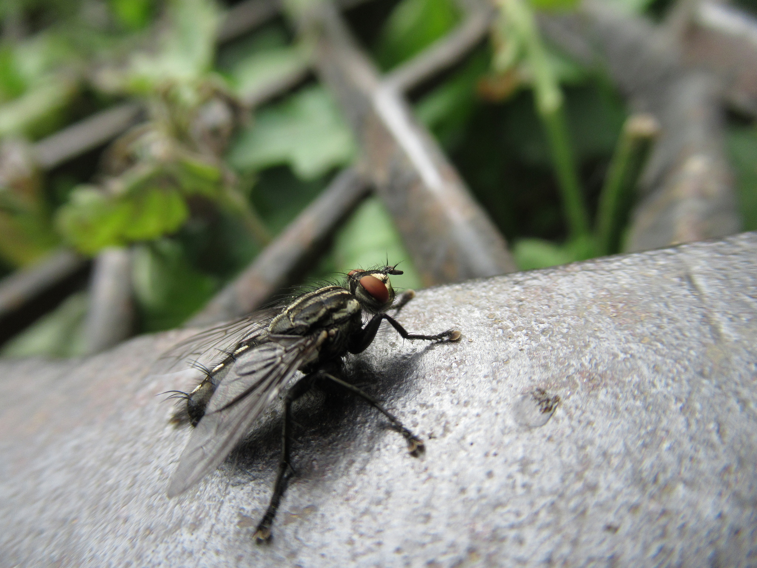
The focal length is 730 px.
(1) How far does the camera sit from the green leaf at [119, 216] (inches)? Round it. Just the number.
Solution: 3
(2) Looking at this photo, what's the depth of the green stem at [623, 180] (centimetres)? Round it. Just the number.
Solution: 7
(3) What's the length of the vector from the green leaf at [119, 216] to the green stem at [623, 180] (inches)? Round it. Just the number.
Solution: 2
